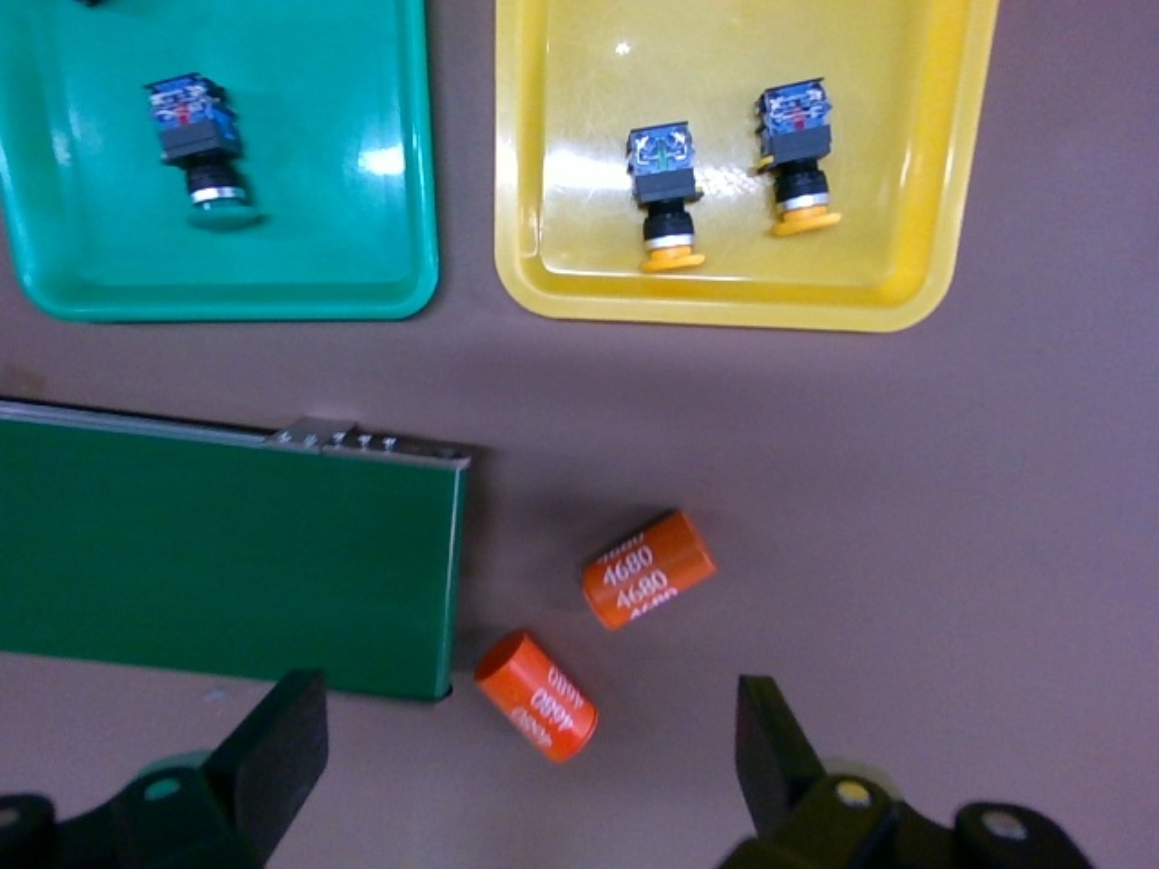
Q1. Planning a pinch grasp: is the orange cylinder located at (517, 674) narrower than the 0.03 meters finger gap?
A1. no

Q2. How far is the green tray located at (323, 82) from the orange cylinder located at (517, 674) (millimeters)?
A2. That's roughly 384 millimeters.

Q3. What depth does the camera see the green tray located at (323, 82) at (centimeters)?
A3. The depth is 41 centimeters.

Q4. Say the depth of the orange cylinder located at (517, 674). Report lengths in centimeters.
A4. Estimated at 46 centimeters.

